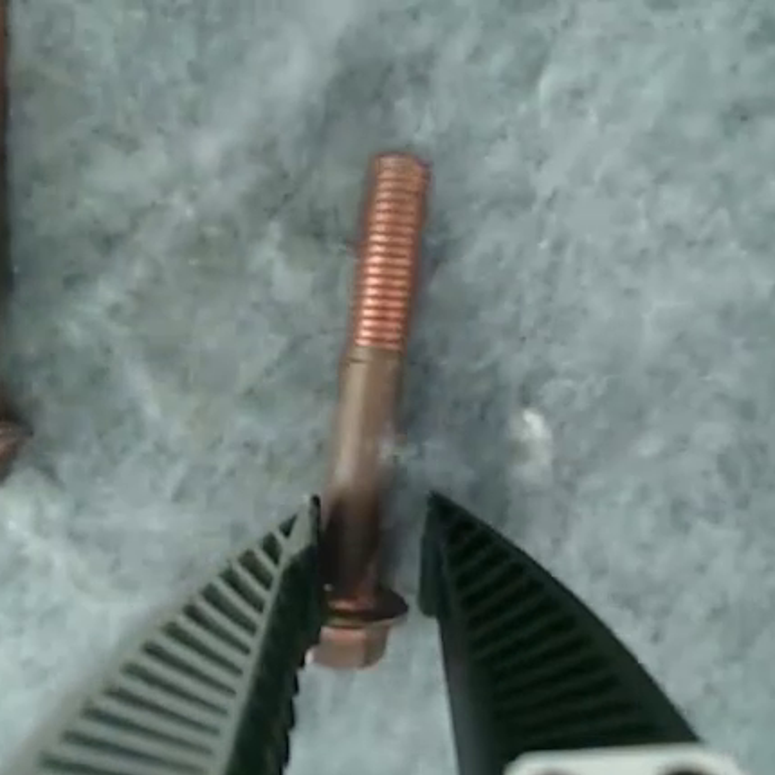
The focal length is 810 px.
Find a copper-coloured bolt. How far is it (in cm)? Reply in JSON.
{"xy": [364, 608], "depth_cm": 12.3}
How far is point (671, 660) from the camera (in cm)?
13.3
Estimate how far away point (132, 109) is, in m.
0.115
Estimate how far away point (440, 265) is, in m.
0.121
